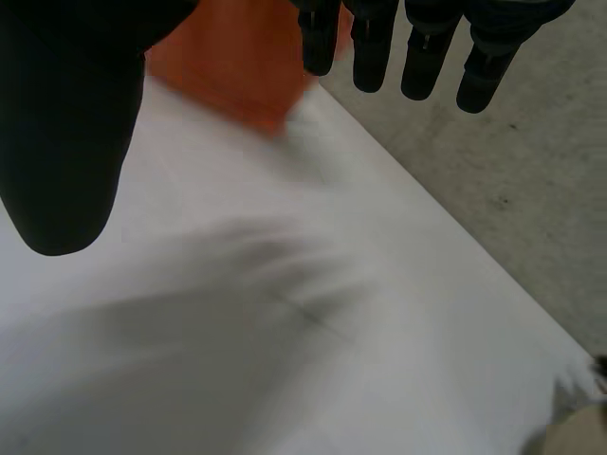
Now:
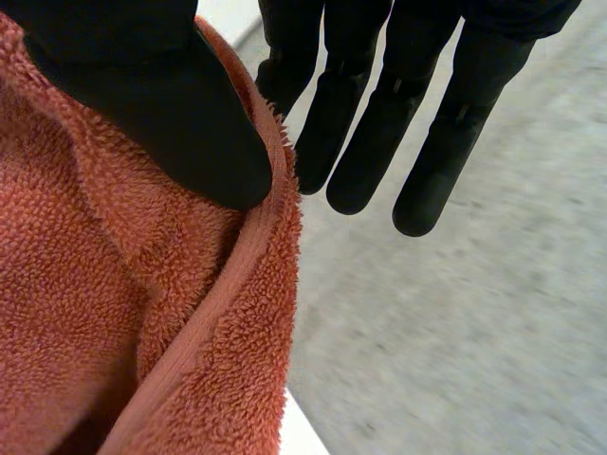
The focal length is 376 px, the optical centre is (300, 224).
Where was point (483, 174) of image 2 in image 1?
out of view
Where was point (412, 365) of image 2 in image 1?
[549, 137]
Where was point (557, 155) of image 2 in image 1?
out of view
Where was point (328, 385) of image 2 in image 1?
[459, 172]
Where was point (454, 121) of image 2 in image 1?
moved
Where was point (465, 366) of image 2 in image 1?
out of view
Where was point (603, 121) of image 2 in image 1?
out of view
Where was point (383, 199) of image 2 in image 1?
out of view
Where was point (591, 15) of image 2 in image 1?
out of view
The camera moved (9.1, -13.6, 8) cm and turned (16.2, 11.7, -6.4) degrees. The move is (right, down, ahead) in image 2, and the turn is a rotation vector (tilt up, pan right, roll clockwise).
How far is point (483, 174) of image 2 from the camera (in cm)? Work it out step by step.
In image 1: out of view, so can't triangulate
Depth by eye ≈ 57.9 cm
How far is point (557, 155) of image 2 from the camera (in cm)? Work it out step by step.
In image 1: out of view, so can't triangulate
Depth by eye ≈ 54.2 cm
